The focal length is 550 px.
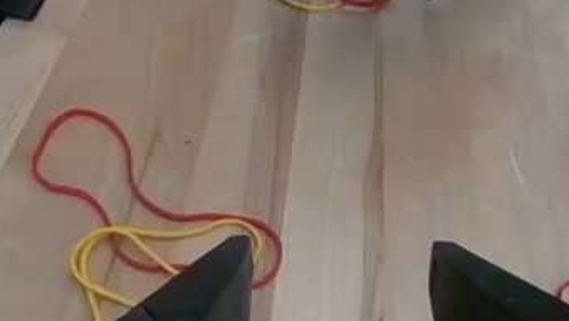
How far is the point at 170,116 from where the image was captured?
0.292m

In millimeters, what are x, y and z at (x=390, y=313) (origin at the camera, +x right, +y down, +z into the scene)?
(45, 65, 230)

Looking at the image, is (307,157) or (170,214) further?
(307,157)

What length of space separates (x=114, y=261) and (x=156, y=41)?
14.4 cm

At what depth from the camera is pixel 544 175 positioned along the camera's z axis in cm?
27.5

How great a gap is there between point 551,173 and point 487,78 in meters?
0.070

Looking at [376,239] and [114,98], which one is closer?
[376,239]

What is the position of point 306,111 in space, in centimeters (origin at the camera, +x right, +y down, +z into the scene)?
(1.2, -2.6, 29.7)

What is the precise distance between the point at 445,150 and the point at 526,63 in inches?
3.60

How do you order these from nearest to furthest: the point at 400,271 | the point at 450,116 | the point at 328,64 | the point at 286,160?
the point at 400,271 < the point at 286,160 < the point at 450,116 < the point at 328,64

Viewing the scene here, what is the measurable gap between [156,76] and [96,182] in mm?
75

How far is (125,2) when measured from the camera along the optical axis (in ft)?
1.141

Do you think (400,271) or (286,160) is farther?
(286,160)

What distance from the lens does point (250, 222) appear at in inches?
10.01

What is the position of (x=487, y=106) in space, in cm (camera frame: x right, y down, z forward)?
(11.4, -3.0, 30.3)

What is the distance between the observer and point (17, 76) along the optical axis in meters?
0.307

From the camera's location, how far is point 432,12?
13.81 inches

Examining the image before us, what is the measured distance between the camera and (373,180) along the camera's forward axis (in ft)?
0.888

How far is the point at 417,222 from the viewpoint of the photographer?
257 millimetres

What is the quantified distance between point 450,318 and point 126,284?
0.173 m

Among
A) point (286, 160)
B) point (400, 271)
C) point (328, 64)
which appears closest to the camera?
point (400, 271)

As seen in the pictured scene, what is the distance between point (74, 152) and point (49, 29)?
0.100 m

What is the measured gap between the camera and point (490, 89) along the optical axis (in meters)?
0.310
